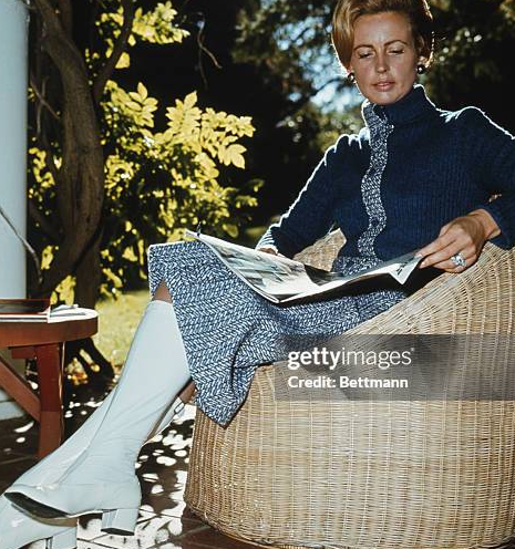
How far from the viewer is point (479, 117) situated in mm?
2023

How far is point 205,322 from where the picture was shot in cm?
180

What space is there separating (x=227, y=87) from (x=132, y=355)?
959 cm

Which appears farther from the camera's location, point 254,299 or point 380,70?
point 380,70

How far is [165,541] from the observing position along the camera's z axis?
204cm

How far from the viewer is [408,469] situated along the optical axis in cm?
189

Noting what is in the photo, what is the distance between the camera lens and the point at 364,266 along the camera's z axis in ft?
6.94

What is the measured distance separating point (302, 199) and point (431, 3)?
5574 mm

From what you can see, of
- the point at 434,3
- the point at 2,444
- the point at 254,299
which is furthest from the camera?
the point at 434,3

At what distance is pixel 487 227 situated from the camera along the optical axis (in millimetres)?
1889

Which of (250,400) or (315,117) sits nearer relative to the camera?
(250,400)

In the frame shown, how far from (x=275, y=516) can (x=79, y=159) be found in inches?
70.6

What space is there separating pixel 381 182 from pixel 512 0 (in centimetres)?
506

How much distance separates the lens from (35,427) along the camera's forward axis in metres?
3.22

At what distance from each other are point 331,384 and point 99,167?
1671 mm

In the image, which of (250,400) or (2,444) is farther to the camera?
(2,444)

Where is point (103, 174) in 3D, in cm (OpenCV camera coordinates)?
(-57, -37, 332)

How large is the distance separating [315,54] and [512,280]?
23.0 feet

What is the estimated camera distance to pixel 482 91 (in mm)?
9898

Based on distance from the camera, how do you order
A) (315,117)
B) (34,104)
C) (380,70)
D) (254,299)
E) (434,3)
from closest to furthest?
(254,299) → (380,70) → (34,104) → (434,3) → (315,117)

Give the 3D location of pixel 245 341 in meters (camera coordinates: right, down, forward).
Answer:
(-0.02, 0.13, 1.81)

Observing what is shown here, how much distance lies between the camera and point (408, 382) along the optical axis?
1.88 meters

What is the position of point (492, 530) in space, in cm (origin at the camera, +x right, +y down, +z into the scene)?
(50, 55, 197)
